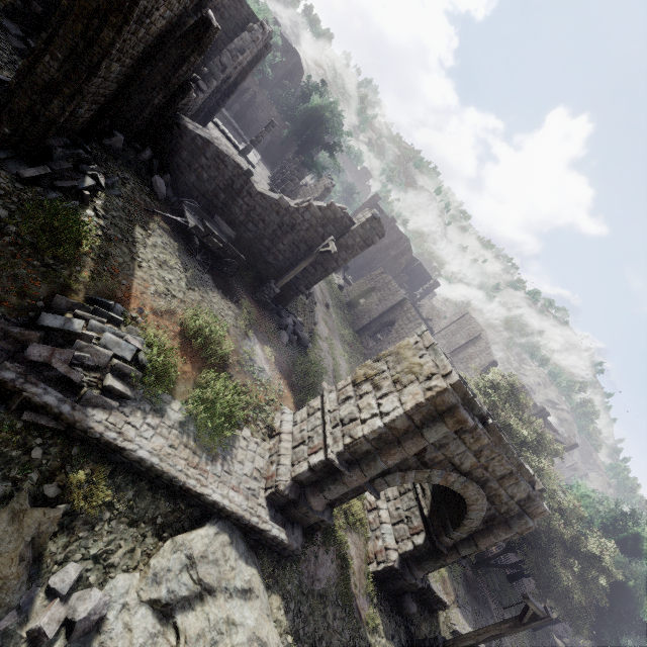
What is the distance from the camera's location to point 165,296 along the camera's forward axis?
980cm

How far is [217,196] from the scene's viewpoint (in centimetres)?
1488

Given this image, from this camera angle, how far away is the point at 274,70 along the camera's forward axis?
46219 millimetres

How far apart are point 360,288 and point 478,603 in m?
27.6

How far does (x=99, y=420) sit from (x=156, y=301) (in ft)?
12.9

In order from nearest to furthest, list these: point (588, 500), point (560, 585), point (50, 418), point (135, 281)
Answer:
point (50, 418) → point (135, 281) → point (560, 585) → point (588, 500)

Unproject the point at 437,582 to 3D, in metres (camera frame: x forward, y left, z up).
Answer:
(14.09, -4.95, -11.30)

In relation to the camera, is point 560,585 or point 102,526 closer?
point 102,526

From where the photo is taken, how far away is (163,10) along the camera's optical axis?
7742 mm

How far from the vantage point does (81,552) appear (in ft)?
18.5

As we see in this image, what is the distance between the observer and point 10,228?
6.89m

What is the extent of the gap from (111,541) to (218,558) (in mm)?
2258

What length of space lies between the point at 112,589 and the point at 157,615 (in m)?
1.01

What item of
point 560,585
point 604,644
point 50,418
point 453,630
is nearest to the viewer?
point 50,418

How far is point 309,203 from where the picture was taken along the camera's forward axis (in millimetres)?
15477

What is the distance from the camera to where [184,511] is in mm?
7262

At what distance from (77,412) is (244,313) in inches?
307

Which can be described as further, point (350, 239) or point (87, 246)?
point (350, 239)

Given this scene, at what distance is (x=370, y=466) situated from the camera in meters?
8.54

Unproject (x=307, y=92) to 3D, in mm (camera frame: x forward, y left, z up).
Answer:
(39969, 1936, 28540)

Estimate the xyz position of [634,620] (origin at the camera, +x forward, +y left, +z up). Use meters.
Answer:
(23.58, -22.66, -21.63)

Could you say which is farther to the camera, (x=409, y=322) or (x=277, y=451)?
(x=409, y=322)

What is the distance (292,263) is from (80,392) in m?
12.0
